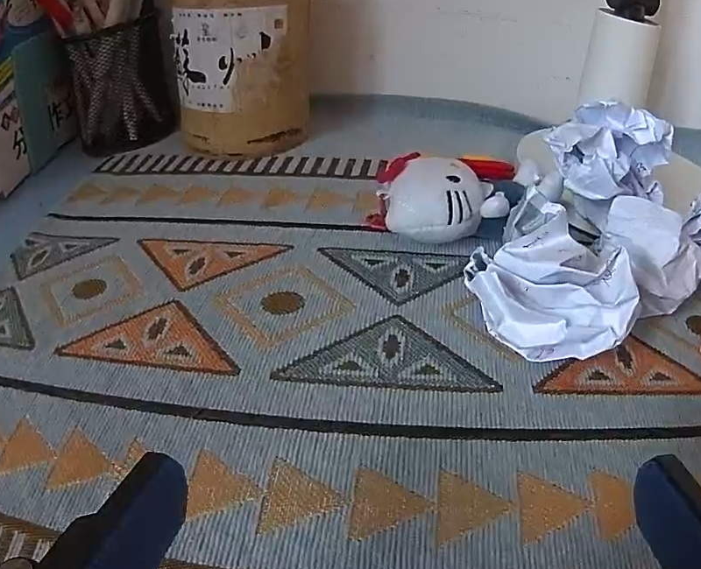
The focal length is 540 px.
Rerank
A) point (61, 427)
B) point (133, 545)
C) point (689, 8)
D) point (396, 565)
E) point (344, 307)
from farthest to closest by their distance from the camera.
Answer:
1. point (689, 8)
2. point (344, 307)
3. point (61, 427)
4. point (396, 565)
5. point (133, 545)

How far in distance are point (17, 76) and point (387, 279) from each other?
0.305 meters

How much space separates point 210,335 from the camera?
8.68 inches

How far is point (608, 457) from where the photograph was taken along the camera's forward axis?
0.168 meters

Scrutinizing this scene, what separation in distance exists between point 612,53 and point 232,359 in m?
0.291

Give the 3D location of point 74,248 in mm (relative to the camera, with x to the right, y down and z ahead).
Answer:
(-156, -21, 275)

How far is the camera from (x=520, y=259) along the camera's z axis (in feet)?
0.635

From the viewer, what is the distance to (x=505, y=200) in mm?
250

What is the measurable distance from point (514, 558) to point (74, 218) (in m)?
0.298

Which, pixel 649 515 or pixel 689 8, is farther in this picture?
pixel 689 8

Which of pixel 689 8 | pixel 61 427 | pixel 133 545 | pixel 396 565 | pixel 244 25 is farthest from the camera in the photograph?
pixel 689 8

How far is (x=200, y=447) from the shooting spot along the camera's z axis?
176 mm

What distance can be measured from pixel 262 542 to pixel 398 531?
1.64 inches

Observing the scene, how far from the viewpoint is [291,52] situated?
0.328 m

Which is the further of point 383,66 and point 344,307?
point 383,66

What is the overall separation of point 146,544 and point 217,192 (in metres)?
0.263

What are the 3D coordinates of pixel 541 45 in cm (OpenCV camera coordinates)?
(14.4, -18.7, 36.9)

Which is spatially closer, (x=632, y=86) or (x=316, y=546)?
(x=316, y=546)

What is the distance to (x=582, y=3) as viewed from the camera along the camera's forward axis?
13.46 inches

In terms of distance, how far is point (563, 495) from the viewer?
15.8 cm

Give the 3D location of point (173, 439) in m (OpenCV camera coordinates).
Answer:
(-0.063, 0.054, 0.178)

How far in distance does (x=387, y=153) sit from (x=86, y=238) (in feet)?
0.673

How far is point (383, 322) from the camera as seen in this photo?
0.747 ft
